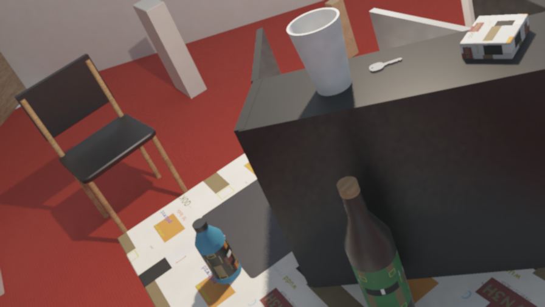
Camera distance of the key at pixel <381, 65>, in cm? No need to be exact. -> about 83 centimetres
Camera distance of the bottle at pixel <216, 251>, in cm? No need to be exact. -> about 108 centimetres
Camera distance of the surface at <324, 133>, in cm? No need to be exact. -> about 81 centimetres
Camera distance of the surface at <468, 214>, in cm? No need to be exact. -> about 86 centimetres
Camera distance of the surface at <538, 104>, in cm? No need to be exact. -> about 72 centimetres
